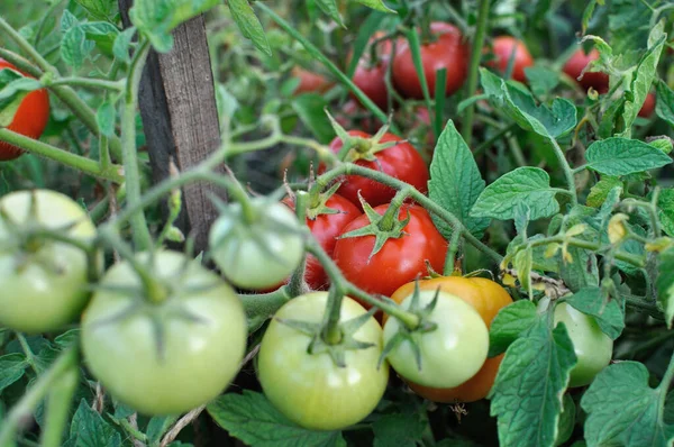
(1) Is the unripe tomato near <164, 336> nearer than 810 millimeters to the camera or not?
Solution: Yes
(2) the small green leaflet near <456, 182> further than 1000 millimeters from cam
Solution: No
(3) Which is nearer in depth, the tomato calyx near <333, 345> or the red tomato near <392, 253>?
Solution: The tomato calyx
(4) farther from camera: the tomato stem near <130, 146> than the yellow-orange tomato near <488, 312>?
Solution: No
